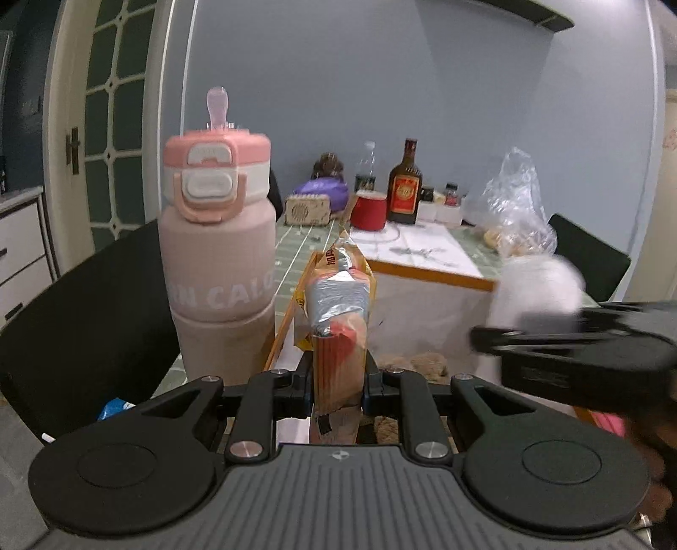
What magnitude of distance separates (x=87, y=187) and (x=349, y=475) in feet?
5.85

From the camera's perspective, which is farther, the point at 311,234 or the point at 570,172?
the point at 570,172

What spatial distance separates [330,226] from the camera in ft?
2.58

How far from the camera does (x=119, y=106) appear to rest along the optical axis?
987 mm

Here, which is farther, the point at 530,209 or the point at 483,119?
the point at 483,119

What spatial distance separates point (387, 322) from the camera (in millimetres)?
350

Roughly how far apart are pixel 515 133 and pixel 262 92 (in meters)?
0.88

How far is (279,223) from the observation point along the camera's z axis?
788 mm

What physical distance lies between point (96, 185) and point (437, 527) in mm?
1740

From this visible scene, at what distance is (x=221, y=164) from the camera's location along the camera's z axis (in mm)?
142

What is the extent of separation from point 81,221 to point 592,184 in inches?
96.01

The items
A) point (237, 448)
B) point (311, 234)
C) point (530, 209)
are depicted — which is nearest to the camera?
point (237, 448)

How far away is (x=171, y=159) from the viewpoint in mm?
144

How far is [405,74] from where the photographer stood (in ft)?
2.76

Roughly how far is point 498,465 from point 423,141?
1050 mm

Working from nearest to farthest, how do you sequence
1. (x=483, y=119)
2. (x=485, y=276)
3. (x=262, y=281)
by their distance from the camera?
(x=262, y=281) → (x=485, y=276) → (x=483, y=119)

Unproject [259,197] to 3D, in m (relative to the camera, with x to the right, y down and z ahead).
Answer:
(-0.047, -0.050, 0.177)

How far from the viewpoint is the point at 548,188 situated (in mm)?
972

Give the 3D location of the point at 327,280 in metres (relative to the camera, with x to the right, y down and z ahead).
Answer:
(-0.005, -0.001, 0.121)

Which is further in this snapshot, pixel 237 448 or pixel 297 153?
pixel 297 153

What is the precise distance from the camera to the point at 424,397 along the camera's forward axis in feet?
0.28

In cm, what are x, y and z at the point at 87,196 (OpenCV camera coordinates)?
(-129.9, -44.5, 119.6)

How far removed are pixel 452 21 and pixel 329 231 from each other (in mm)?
854
